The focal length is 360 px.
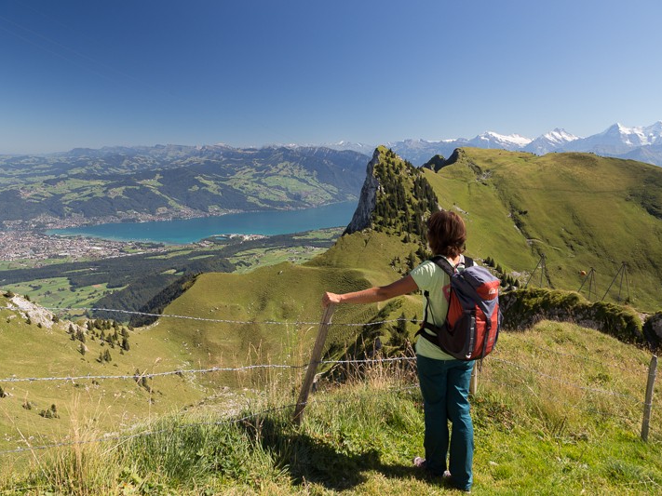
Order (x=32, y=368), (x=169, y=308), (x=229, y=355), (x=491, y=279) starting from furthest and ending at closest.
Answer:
1. (x=169, y=308)
2. (x=229, y=355)
3. (x=32, y=368)
4. (x=491, y=279)

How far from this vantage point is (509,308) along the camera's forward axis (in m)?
30.4

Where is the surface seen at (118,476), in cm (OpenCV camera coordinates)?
(-258, 280, 440)

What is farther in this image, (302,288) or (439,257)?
(302,288)

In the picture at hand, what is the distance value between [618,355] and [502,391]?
9242 millimetres

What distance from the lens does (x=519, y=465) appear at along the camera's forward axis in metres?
5.48

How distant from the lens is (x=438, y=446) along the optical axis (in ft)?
16.6

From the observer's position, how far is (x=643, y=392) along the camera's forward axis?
28.4ft

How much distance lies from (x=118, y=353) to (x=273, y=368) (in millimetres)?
65488

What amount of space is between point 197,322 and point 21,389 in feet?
125

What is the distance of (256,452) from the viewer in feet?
17.0

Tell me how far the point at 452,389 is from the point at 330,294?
207 centimetres

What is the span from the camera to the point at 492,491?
15.9 ft

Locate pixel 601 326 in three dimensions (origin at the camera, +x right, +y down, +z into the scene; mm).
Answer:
(17319, 5076, 23505)

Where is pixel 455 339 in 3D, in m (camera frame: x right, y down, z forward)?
(1.53, 1.13, 4.47)

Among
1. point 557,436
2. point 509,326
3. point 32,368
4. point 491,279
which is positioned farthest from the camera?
point 32,368

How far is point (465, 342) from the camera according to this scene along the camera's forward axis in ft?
14.5

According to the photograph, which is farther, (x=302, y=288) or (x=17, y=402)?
(x=302, y=288)

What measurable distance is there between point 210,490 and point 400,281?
355 centimetres

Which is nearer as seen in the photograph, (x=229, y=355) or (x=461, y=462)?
(x=461, y=462)

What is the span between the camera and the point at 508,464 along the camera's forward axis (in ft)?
17.9

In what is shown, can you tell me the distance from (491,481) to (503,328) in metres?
22.3

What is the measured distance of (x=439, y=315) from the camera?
478 cm
